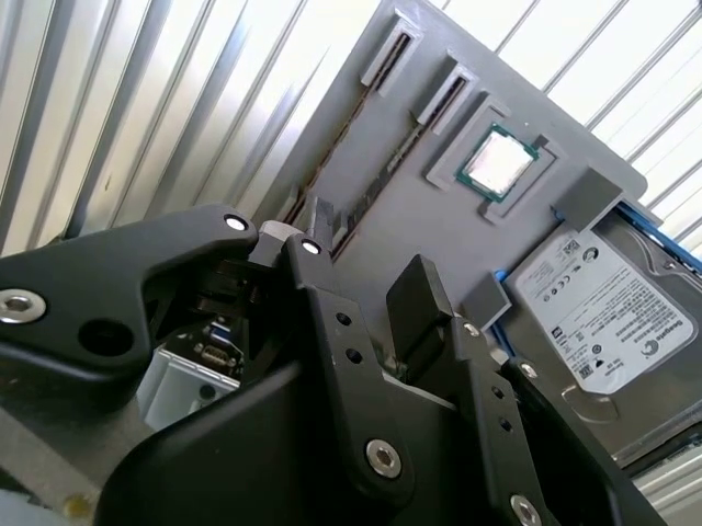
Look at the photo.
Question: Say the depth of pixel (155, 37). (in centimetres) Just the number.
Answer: 23.1

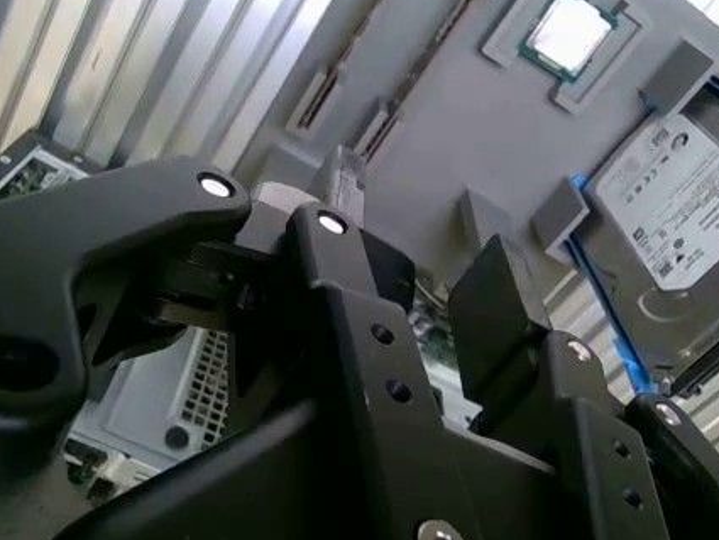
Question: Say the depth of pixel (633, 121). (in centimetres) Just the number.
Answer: 35.4

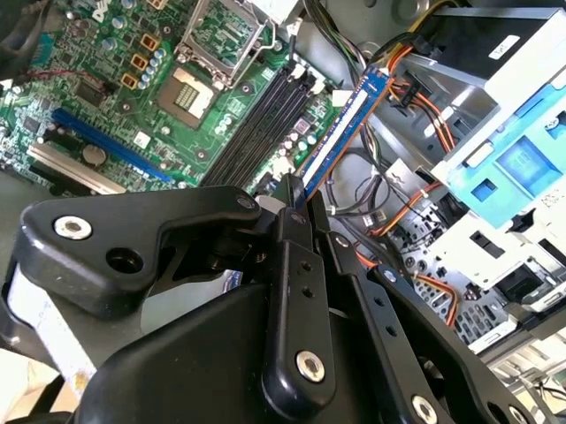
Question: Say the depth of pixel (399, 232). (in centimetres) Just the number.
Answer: 39.3

